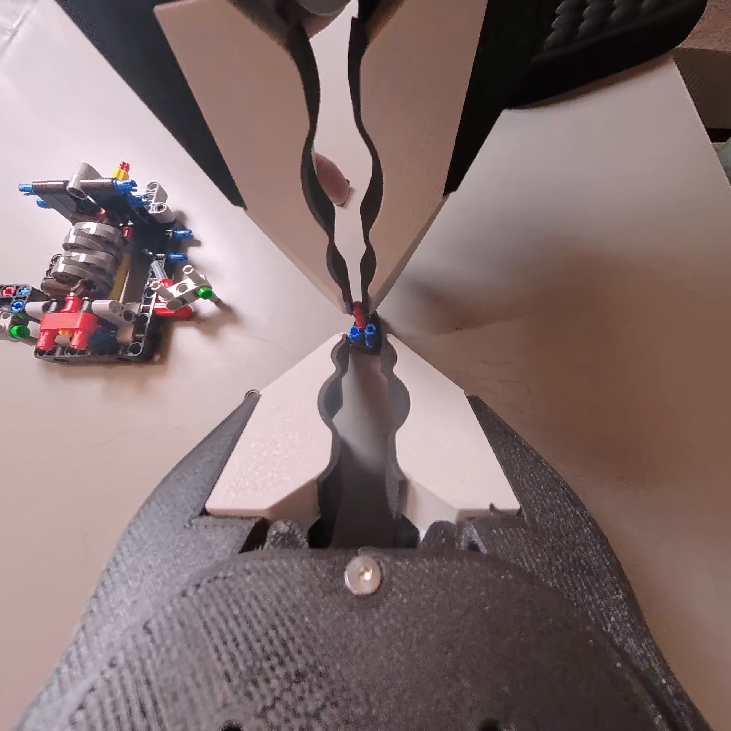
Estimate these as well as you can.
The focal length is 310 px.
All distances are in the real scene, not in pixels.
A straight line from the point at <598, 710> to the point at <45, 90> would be 0.405 metres long.
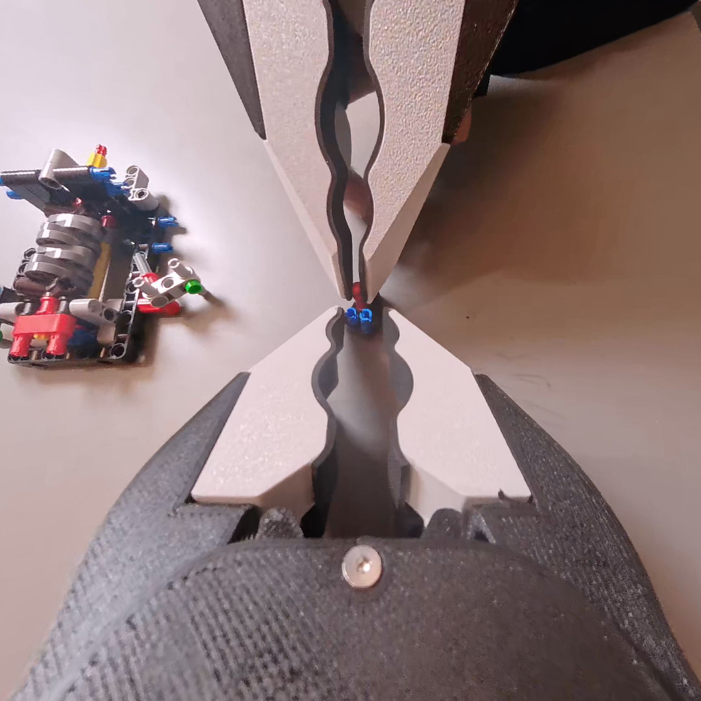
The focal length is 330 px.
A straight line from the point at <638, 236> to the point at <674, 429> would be 0.092 metres long.
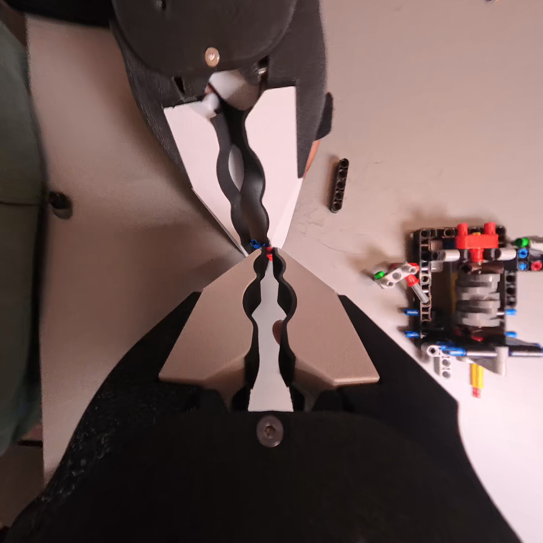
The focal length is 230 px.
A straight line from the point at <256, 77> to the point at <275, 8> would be 0.021 metres long.
